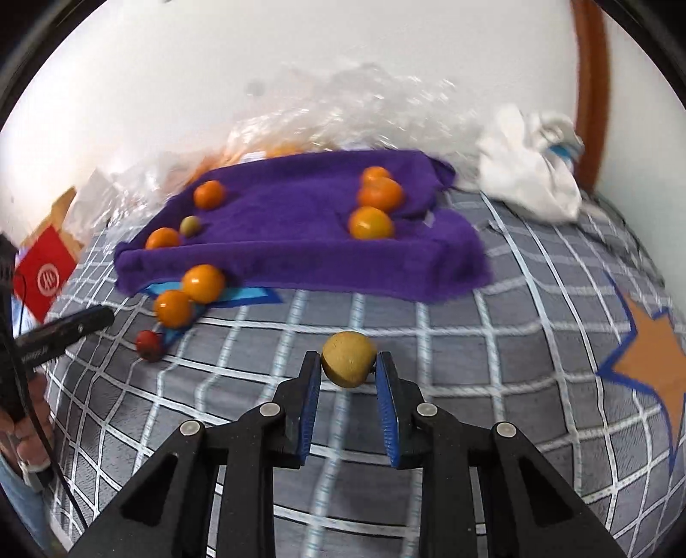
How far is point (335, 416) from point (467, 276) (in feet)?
0.414

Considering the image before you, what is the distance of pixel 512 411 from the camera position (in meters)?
0.112

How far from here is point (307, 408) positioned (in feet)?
0.268

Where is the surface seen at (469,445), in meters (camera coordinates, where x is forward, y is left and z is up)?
(0.063, -0.036, -0.045)

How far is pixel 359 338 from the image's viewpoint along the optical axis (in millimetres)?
124

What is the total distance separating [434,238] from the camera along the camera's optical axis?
16.1 cm

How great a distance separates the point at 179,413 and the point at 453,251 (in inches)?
8.13

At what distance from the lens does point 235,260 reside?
190 millimetres

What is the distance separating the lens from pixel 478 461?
0.200 feet

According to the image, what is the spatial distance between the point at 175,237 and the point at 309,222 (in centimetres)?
14.5

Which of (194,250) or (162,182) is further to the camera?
(162,182)

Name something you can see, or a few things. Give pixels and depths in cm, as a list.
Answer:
- checked blanket [493,343]: 14.2 cm
- small yellowish fruit [348,359]: 11.6 cm
- purple towel [291,231]: 24.4 cm

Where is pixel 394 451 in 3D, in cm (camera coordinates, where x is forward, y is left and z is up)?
(6.7, -1.4, -4.7)

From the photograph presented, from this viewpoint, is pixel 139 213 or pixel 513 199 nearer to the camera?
pixel 513 199

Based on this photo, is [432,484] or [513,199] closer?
[432,484]

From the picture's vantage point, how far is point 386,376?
0.099m

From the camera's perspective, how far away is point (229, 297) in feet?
0.654

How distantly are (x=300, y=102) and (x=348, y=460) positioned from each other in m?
0.490
